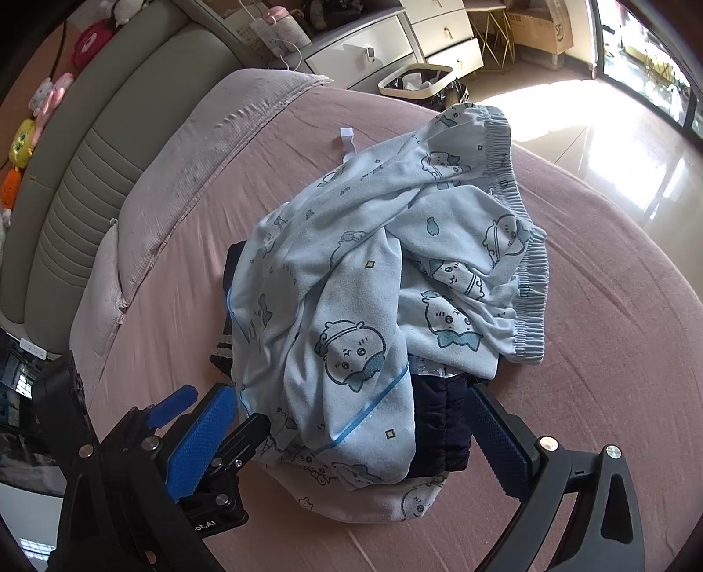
Question: What's the depth of the surface at (314, 221) in this frame?
Answer: It's 0.182 metres away.

Question: At what distance from the camera does the surface at (411, 214) appear?
Answer: 0.165 metres from the camera.

Question: Length of the straight line joining the surface at (317, 290) and the surface at (450, 197)?
Answer: Roughly 0.108 metres in a straight line.

Question: Which of the surface at (169, 184) and the surface at (501, 378) is at the front, depth-wise?
Answer: The surface at (501, 378) is nearer the lens.

Question: the camera and the surface at (565, 428) more than 0.26 metres apart? Reply YES or NO.
Answer: NO

